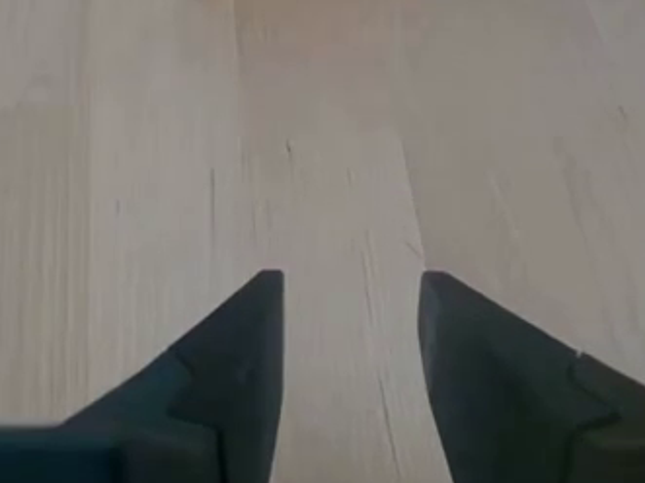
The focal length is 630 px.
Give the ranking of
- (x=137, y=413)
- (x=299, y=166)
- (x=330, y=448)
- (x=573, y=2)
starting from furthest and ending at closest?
(x=573, y=2) → (x=299, y=166) → (x=330, y=448) → (x=137, y=413)

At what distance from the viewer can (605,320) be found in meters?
0.177

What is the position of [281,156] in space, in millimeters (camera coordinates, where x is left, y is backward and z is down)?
(12, -189, -25)

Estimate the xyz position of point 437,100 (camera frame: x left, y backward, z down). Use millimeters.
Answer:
(-36, -199, -44)

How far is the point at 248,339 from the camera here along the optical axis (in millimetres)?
79

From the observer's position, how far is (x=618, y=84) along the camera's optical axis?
205 mm

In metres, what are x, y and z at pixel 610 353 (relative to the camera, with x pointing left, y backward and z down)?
(-0.076, -0.173, 0.030)

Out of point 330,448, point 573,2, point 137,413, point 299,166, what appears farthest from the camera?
point 573,2

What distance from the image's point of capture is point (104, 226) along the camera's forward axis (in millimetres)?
179

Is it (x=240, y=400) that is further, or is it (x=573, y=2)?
(x=573, y=2)

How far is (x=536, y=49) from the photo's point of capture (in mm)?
209

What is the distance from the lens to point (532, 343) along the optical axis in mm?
80

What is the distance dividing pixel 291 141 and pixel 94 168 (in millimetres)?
59

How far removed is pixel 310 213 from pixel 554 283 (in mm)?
70

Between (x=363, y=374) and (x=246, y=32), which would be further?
(x=246, y=32)

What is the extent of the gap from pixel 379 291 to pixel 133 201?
7.4cm

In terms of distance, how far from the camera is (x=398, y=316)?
0.174 metres

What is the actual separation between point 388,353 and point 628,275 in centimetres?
7.2

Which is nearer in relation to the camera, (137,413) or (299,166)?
(137,413)

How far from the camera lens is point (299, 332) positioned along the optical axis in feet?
0.561

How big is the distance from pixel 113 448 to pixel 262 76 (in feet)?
0.577

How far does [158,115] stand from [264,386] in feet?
0.432

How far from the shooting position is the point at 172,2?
20.8cm
